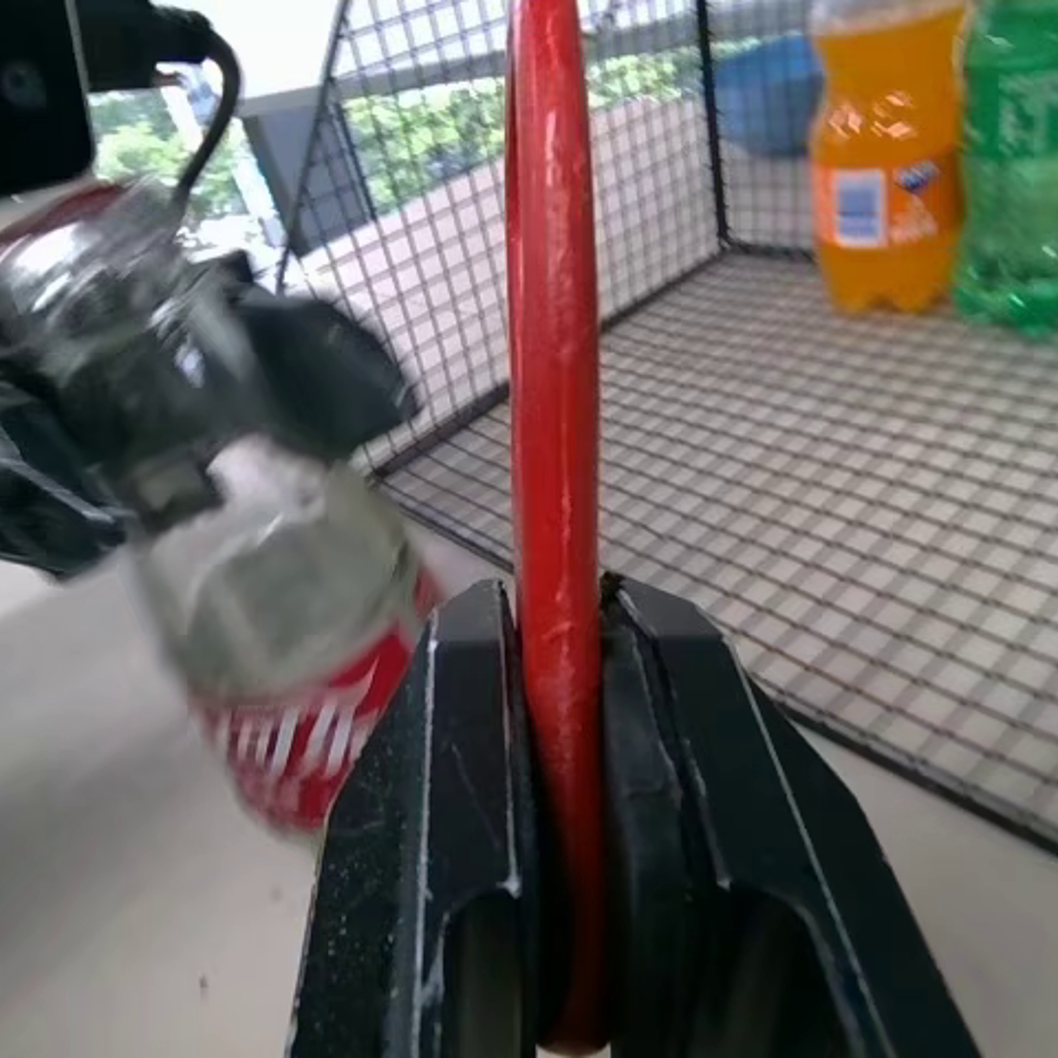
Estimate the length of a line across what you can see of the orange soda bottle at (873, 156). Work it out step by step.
Actual size ≈ 5.3 cm
Edge pixels: (812, 156), (957, 156)
Size in the image = 957 − 812 = 145 px
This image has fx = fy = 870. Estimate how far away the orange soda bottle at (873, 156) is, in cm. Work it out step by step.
Distance from the camera = focal length × actual size ÷ size in the image = 870 × 5.3 ÷ 145 = 31.8 cm
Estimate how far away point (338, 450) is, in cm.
13.4
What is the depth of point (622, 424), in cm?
36.4
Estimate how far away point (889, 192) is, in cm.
33.2
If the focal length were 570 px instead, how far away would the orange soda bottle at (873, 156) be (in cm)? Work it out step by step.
Distance from the camera = focal length × actual size ÷ size in the image = 570 × 5.3 ÷ 145 = 20.8 cm
